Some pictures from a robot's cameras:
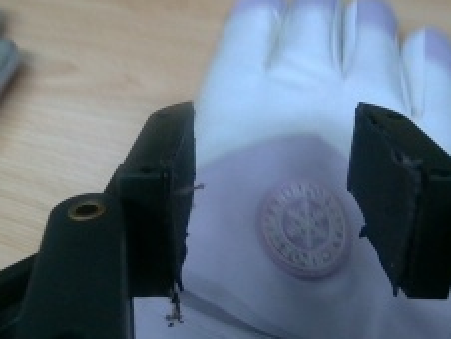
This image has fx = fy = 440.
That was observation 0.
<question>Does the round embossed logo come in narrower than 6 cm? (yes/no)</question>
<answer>yes</answer>
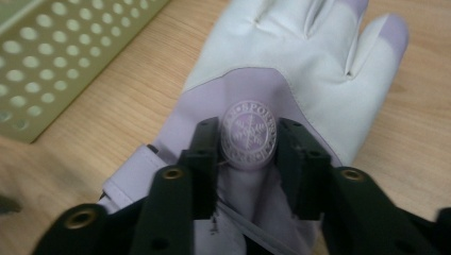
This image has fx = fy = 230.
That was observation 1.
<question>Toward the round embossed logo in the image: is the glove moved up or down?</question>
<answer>down</answer>
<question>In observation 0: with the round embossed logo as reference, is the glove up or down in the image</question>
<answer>down</answer>
